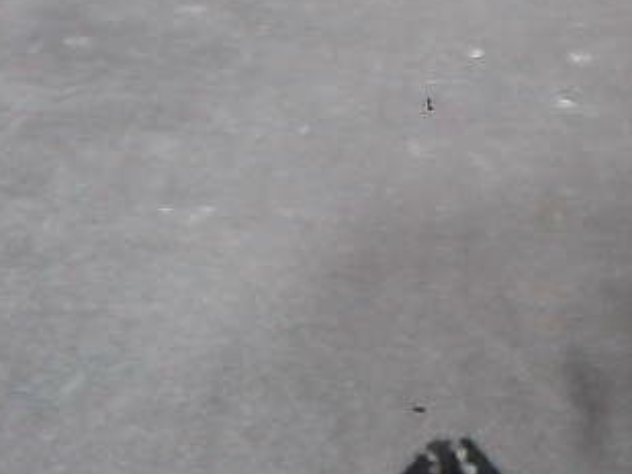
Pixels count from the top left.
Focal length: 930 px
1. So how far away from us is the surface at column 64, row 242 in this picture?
Approx. 0.396 m.
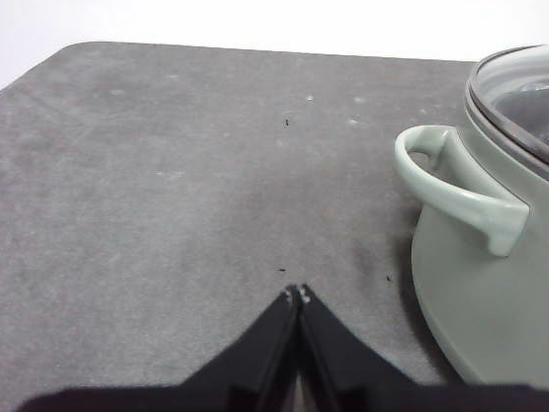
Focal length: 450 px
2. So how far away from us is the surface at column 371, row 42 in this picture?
Approx. 0.734 m.
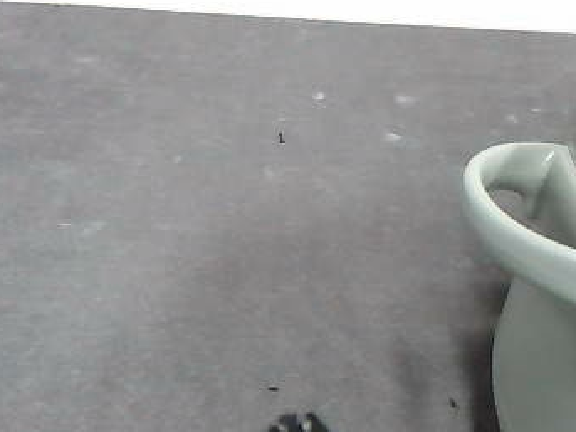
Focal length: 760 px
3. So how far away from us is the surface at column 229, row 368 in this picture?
Approx. 0.312 m.
